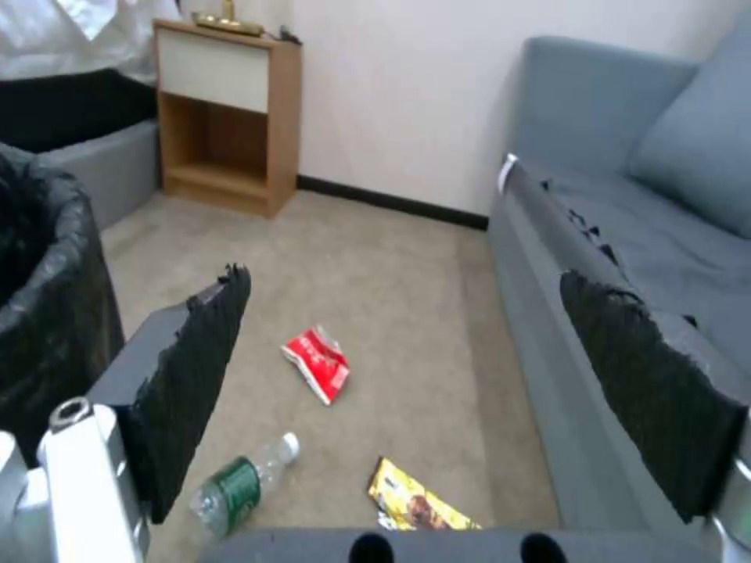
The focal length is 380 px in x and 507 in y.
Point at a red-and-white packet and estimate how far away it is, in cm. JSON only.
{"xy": [317, 374], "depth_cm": 77.2}
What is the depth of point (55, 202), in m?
0.267
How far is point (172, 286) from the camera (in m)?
0.953
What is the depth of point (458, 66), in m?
1.441
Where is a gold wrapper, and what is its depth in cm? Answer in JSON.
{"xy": [415, 503], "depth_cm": 58.7}
